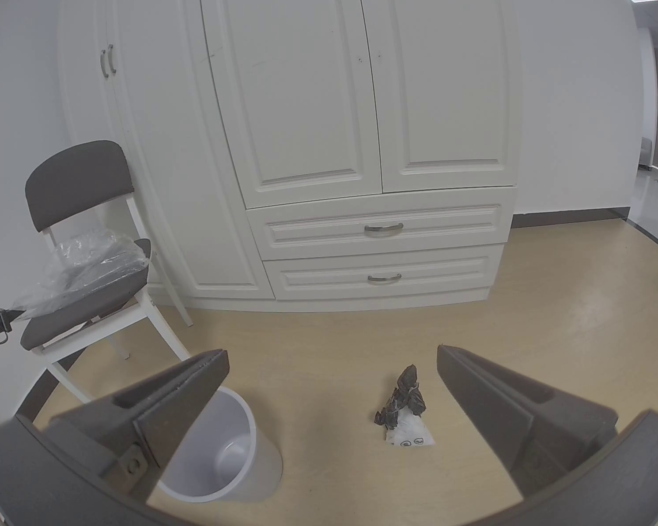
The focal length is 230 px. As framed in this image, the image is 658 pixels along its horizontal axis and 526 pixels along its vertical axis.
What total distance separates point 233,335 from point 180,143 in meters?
0.690

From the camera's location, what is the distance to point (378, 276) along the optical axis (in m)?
0.738

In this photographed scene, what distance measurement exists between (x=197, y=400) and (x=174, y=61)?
30.51 inches

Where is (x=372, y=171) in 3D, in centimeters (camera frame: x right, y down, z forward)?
(11.3, -23.3, 55.1)

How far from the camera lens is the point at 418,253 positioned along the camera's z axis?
2.206ft

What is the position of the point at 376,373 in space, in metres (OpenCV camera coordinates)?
(0.138, 0.325, 0.636)

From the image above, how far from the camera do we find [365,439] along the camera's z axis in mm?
486

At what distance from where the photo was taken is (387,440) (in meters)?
0.455

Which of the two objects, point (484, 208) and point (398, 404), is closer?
point (398, 404)

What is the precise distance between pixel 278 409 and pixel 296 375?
11.9cm

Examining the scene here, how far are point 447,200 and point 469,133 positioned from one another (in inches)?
7.33

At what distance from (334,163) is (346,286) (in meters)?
0.405

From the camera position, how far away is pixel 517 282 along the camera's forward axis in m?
0.813

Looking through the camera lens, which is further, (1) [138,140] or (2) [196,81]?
(1) [138,140]

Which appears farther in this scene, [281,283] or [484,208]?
[281,283]

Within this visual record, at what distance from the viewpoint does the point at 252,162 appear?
0.564 meters

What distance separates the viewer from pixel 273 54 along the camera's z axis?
40.0 centimetres

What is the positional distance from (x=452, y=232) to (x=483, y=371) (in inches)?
25.25

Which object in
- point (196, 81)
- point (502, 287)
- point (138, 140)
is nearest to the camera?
point (196, 81)

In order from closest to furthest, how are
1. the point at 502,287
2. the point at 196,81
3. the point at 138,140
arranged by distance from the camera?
the point at 196,81 < the point at 138,140 < the point at 502,287

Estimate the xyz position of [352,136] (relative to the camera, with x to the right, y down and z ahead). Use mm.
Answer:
(59, -307, 506)

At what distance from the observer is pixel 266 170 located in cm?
57.6

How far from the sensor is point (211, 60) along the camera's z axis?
407 millimetres
